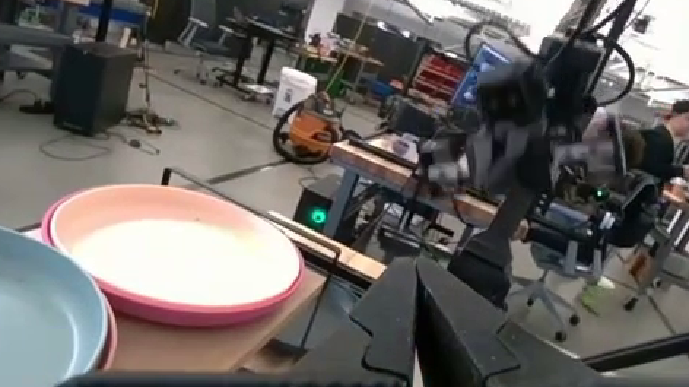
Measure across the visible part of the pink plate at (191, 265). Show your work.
True size ≈ 18.2 cm
Edges: (47, 234), (302, 277)
Size in the image = √((302 - 47)² + (277 - 234)²) = 259 px
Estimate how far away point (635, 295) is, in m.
3.676
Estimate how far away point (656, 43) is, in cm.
462.3
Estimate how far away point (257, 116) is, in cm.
525.7
